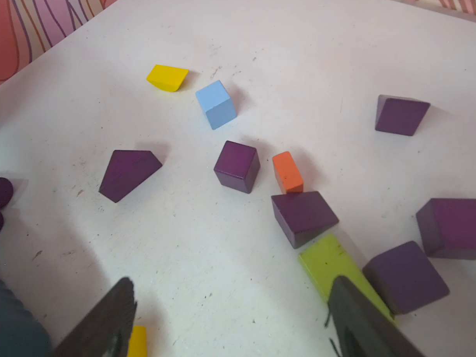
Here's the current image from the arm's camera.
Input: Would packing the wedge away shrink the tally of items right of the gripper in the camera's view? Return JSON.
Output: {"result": "no"}
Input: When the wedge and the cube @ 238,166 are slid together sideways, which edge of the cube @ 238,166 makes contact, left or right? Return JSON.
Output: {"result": "left"}
